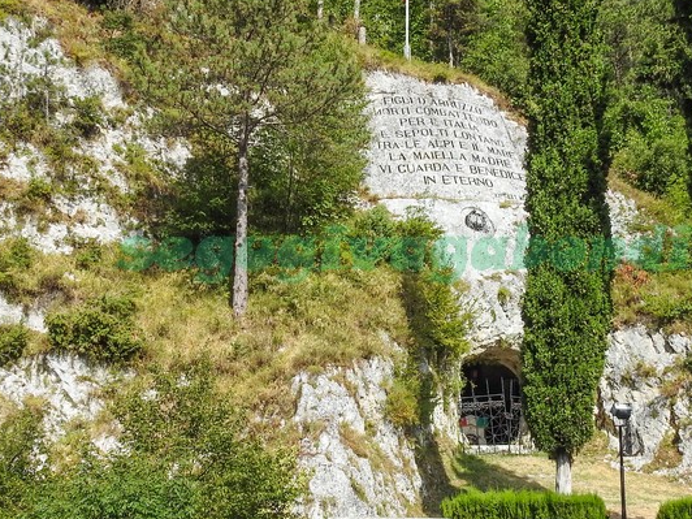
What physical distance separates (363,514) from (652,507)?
26.6 feet

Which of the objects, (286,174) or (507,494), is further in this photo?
(286,174)

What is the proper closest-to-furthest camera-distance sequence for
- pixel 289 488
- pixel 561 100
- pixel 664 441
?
1. pixel 289 488
2. pixel 561 100
3. pixel 664 441

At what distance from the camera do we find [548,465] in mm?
19763

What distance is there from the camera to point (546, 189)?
16.3 m

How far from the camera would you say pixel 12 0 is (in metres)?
22.2

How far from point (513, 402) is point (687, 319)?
22.2 feet

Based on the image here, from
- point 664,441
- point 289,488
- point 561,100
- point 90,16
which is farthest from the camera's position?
point 90,16

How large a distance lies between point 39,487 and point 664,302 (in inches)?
731

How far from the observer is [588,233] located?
1577 centimetres

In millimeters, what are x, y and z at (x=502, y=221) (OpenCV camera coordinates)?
(5527, -1298, 24391)

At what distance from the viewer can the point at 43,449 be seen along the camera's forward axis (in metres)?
12.0

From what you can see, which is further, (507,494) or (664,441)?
(664,441)

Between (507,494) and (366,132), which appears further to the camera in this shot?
(366,132)

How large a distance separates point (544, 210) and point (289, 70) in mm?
6825

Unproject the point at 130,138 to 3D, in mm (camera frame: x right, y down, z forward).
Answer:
(-6198, -3485, 22213)

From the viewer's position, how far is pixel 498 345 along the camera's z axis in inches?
878

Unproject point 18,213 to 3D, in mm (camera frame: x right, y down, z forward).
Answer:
(-7902, -1042, 18741)

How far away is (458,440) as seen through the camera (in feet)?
67.6

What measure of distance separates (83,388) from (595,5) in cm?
1496

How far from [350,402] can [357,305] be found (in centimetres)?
314

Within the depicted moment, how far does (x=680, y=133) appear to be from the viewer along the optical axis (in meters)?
34.6

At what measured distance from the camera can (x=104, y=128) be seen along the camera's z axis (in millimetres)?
21920
